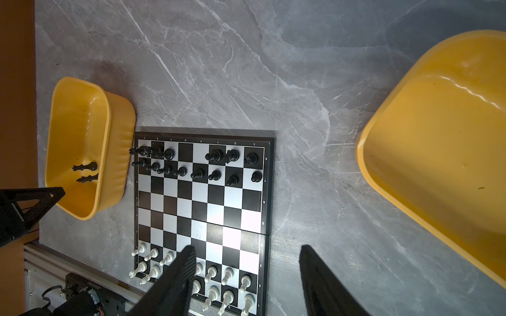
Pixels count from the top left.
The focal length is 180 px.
Q: If something were placed exactly halfway between the corner square at (252, 196) and the glossy black plastic chessman at (92, 166), would it appear to the right of the corner square at (252, 196)?
A: no
Q: Rotate this picture by 180°. Which side is the corner square at (252, 196) on relative to the glossy black plastic chessman at (92, 166), right or left?
A: left
